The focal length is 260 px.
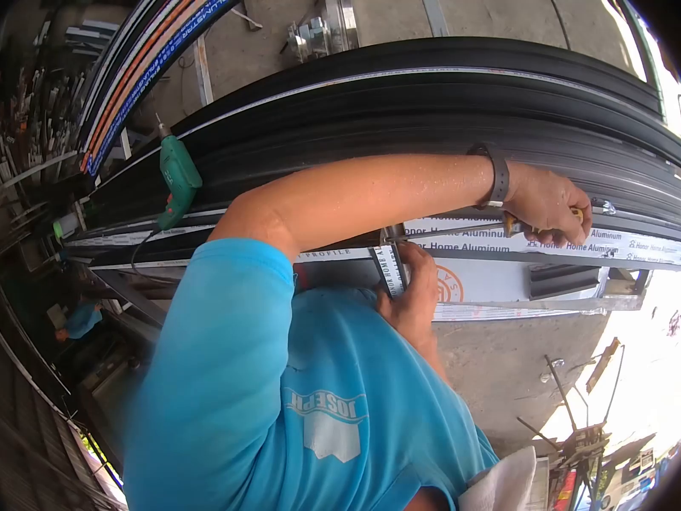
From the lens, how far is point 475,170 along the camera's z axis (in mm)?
195

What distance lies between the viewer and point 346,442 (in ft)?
0.507

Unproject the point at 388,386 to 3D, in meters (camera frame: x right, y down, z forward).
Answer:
(0.050, 0.130, 0.237)

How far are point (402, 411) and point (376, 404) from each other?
0.027 meters

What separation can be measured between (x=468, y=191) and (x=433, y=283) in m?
0.166

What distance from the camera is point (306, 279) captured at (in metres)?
0.645

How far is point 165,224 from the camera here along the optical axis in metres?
0.556

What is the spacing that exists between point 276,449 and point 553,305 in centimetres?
62.7

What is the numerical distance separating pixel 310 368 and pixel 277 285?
4.38 inches

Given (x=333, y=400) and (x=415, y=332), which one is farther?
(x=415, y=332)

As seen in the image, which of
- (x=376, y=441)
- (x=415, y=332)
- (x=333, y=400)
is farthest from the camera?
(x=415, y=332)

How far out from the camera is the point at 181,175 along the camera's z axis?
1.589ft

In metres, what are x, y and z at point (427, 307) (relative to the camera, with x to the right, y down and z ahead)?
(0.121, 0.071, 0.346)

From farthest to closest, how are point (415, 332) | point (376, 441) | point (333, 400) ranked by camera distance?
point (415, 332) > point (333, 400) > point (376, 441)

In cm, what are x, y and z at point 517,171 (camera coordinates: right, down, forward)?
(16.3, -7.7, 19.1)

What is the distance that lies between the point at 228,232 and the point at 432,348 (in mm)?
359

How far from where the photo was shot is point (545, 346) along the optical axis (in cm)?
123.0

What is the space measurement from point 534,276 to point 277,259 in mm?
483

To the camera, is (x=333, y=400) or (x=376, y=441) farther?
(x=333, y=400)

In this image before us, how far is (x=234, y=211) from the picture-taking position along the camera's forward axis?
206 mm

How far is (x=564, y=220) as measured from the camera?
0.590 feet

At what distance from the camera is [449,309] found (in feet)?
4.374
